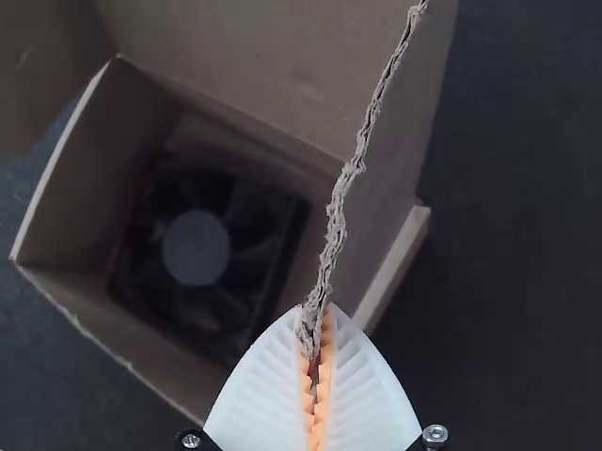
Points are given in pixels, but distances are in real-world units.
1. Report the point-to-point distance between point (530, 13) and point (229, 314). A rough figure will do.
It's about 27 cm.
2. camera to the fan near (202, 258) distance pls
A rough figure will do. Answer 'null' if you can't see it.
Somewhere near 28 cm.
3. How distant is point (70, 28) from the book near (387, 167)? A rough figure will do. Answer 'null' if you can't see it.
null
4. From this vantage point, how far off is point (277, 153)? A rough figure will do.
Maybe 30 cm.
